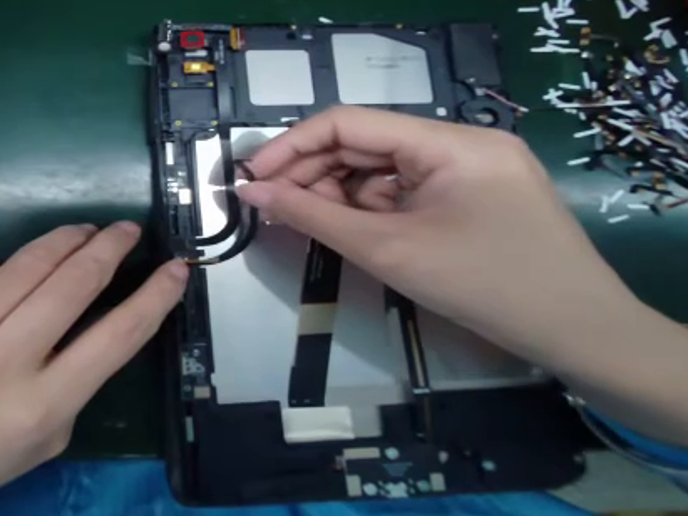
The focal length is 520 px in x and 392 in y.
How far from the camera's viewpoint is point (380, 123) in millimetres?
169

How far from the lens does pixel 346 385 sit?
0.236 meters

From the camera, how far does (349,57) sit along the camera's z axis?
22.5 cm

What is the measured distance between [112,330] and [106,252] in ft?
0.106

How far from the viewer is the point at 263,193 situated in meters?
0.184

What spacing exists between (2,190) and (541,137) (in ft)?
0.804

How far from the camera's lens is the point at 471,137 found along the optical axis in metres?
0.168

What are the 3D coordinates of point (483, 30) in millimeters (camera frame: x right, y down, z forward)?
(59, -129, 248)

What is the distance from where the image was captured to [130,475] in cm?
25.3

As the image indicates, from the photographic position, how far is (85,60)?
0.205m

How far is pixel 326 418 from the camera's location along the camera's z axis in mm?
231

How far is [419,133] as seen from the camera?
0.550ft

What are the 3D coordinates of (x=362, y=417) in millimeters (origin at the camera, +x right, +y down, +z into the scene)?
(2, 77, 237)

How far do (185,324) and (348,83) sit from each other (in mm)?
145

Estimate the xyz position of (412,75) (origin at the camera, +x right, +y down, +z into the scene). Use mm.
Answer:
(30, -101, 239)

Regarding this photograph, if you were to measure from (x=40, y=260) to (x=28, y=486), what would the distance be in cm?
19.7

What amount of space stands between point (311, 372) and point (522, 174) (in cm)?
12.1
